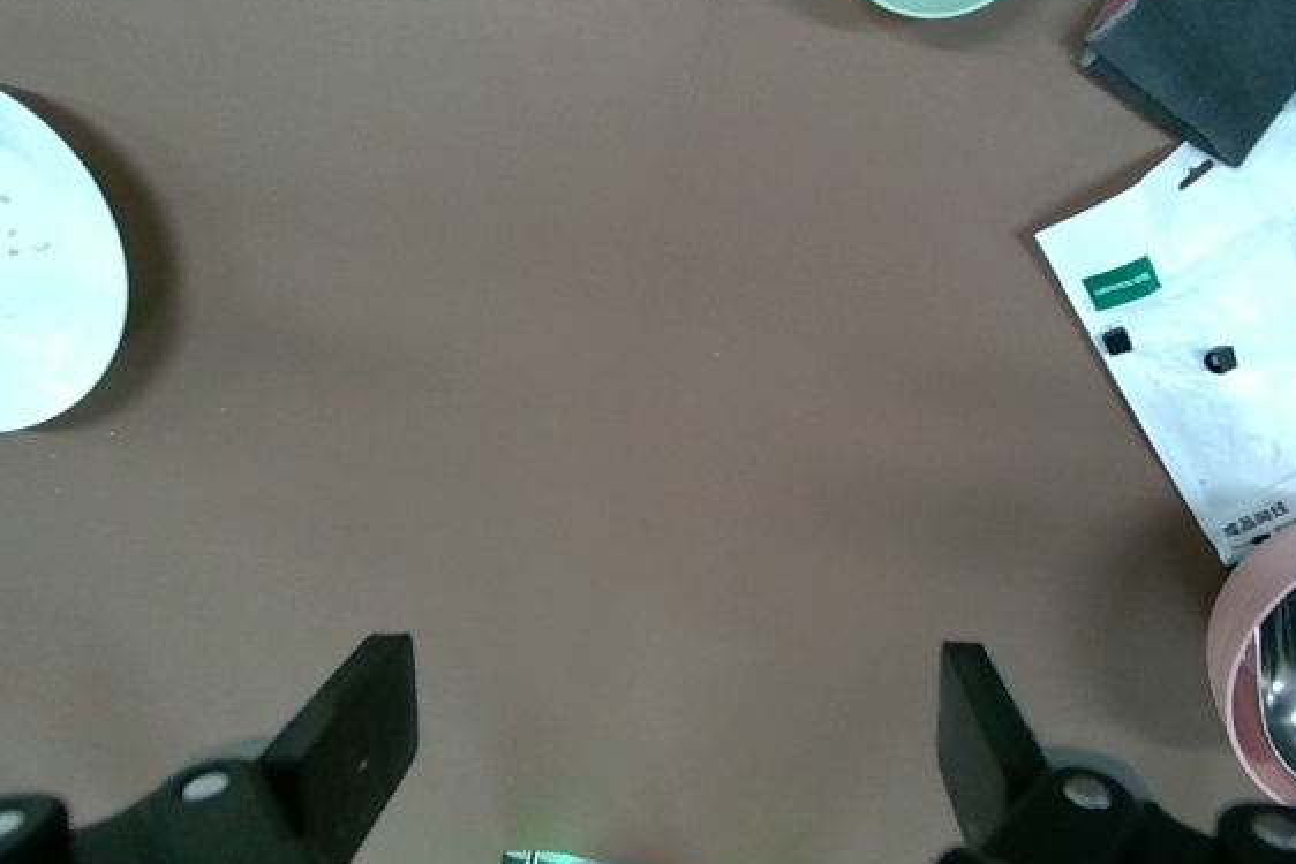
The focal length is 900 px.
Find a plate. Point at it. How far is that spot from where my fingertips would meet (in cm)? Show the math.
Where the fingertips would meet: at (685, 662), depth ~ 16.4 cm
Plate: at (63, 270), depth ~ 55.5 cm
Forward = object depth - fingertip depth = 55.5 - 16.4 = 39.1 cm
Right of the fingertips ~ -41.7 cm
Down from the fingertips ~ -10.2 cm
Straight-line distance = sqrt(forward**2 + right**2 + down**2) = sqrt(39.1**2 + (-41.7)**2 + (-10.2)**2) = 58.1 cm
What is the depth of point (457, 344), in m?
0.570
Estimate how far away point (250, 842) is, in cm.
9.4
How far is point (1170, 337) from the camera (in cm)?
54.6
